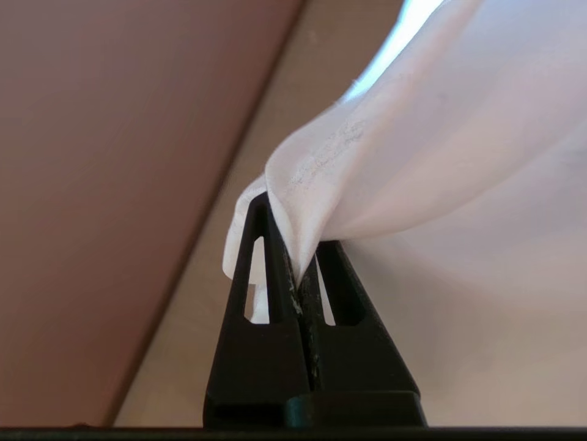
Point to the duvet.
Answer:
(415, 152)

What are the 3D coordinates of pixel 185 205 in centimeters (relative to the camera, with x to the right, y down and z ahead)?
(-34.8, -4.8, 124.7)

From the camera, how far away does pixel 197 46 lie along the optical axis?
3.836ft

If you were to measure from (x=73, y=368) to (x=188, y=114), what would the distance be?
0.79m

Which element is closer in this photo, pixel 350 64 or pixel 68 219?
pixel 68 219

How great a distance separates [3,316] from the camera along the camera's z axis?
830mm

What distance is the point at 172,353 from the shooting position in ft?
3.99

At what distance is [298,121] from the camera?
141.6 cm

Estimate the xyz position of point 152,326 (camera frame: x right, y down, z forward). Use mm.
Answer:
(-450, 338, 1222)

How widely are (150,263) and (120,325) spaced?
198 millimetres

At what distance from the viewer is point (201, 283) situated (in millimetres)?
1279

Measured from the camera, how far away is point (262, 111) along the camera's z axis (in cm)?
148.4

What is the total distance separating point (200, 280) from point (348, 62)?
93.1 cm

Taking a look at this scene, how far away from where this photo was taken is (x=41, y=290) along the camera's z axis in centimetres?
89.6

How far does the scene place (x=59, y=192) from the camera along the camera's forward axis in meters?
0.89

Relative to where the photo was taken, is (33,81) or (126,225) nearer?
(33,81)

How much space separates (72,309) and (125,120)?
51.1 centimetres

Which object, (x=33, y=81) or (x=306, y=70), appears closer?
(x=33, y=81)
